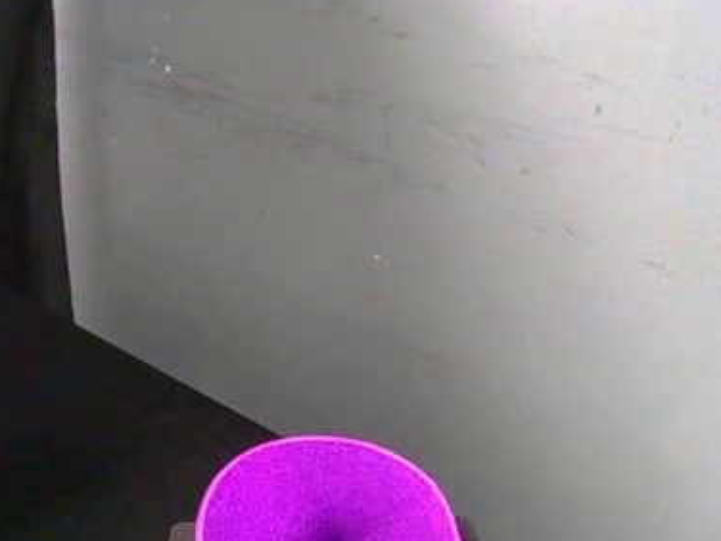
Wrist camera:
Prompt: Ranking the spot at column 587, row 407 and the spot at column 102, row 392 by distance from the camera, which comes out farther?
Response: That's the spot at column 587, row 407.

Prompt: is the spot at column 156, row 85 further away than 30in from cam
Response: yes

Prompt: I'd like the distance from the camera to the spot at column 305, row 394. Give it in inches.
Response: The camera is 37.2in from the spot at column 305, row 394.

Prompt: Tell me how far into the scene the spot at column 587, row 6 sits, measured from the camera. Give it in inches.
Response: The camera is 26.5in from the spot at column 587, row 6.

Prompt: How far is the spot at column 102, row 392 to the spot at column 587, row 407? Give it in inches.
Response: It comes to 18.6in.

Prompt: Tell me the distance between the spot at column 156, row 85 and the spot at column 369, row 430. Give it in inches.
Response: It comes to 19.7in.

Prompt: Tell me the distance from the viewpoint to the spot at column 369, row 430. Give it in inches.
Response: About 36.1in from the camera.

